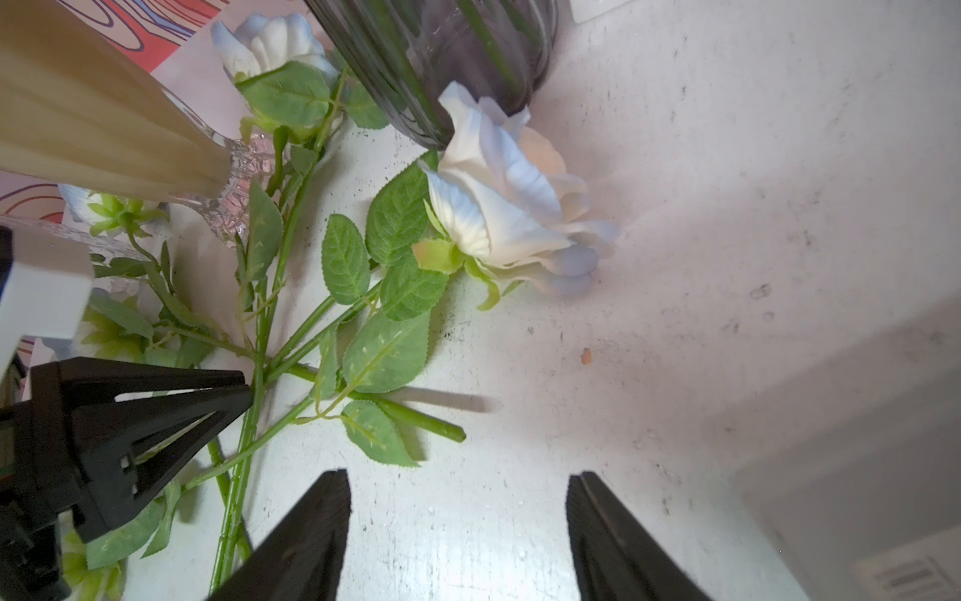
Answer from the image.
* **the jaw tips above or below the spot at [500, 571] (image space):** above
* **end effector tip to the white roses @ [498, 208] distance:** 8 cm
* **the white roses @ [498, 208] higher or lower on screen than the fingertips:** higher
